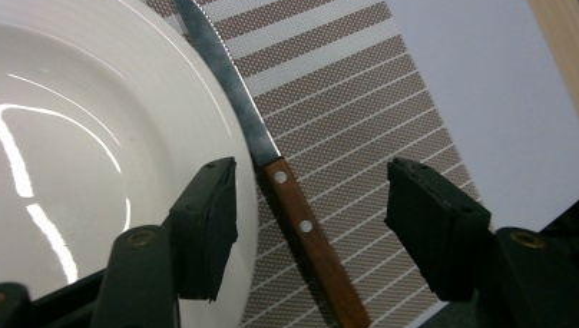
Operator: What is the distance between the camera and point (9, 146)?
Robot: 128 mm
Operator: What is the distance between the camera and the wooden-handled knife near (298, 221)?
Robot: 154 mm
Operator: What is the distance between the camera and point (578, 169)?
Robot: 219 mm
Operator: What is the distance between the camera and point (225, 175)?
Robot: 89 mm
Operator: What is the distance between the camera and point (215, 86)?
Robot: 126 mm
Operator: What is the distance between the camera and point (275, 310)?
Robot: 156 mm
